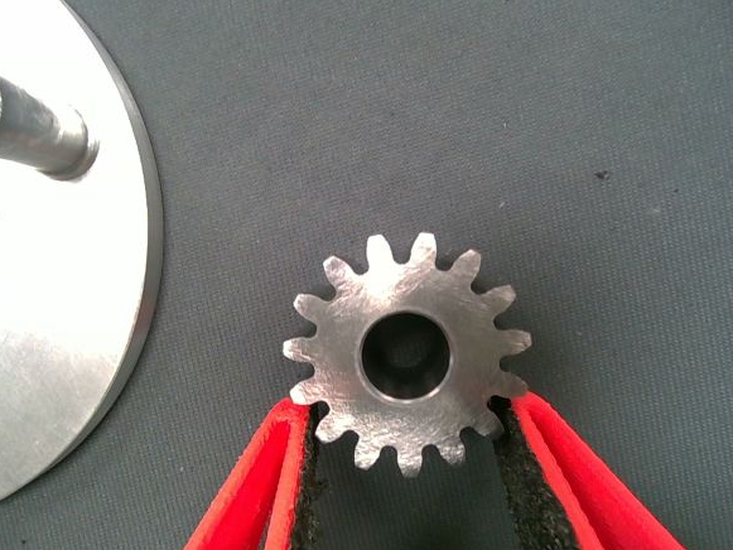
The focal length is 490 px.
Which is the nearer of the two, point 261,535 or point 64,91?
point 261,535

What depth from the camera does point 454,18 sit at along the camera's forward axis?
0.103 meters

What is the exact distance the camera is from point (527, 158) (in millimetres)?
103

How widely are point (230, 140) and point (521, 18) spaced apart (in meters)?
0.067

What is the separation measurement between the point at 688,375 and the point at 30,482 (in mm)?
150

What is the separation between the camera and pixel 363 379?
0.083 m

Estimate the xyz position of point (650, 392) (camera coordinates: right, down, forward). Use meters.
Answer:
(0.061, 0.025, 0.104)

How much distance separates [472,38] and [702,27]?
1.85 inches

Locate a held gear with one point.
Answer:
(406,353)

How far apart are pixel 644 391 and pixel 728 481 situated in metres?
0.027

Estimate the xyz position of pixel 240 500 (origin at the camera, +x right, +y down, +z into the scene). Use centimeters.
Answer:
(-1.8, 3.2, 6.7)

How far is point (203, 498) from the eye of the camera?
0.108m

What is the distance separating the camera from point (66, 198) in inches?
3.90

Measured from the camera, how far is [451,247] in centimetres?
10.3

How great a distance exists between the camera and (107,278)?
100 mm

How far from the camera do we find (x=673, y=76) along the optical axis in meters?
0.102

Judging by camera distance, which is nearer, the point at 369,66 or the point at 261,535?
the point at 261,535
